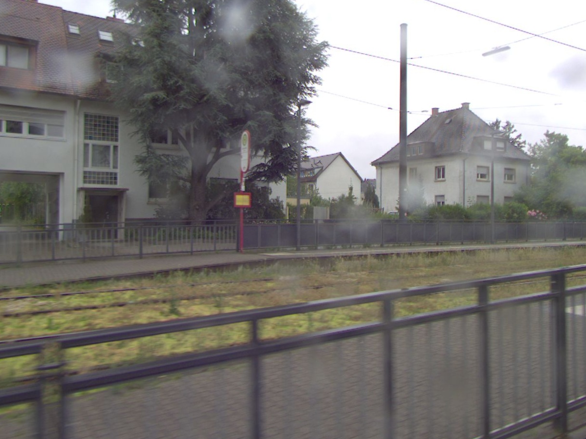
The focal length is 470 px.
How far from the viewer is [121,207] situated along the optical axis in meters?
22.4

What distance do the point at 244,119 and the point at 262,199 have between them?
3982 mm

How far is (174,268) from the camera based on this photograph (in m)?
10.4

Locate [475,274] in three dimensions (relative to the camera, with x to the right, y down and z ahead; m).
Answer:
(4.14, 1.20, 10.97)

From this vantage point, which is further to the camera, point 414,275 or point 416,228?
point 416,228

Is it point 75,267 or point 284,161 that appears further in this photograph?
point 284,161

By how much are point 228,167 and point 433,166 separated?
1144 inches

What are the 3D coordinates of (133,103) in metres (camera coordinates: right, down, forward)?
(-7.16, -5.00, 20.86)

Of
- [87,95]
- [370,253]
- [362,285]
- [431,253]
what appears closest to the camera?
[362,285]

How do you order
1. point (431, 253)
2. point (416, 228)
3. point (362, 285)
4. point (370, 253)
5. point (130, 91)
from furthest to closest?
point (130, 91) → point (416, 228) → point (431, 253) → point (370, 253) → point (362, 285)

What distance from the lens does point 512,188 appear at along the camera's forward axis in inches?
1876

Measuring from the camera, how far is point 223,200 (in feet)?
84.9

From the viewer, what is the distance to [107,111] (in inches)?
897

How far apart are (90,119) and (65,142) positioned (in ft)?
5.34

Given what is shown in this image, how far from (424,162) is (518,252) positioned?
1352 inches

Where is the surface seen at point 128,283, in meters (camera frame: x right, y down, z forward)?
(-3.29, 1.22, 9.38)

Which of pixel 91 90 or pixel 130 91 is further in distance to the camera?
pixel 91 90

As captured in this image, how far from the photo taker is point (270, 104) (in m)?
21.3

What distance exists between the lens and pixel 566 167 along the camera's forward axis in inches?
1676

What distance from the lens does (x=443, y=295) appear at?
8661mm

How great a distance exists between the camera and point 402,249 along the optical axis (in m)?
14.1

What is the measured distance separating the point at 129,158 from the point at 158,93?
7319 millimetres

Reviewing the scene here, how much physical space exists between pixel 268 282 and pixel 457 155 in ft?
134
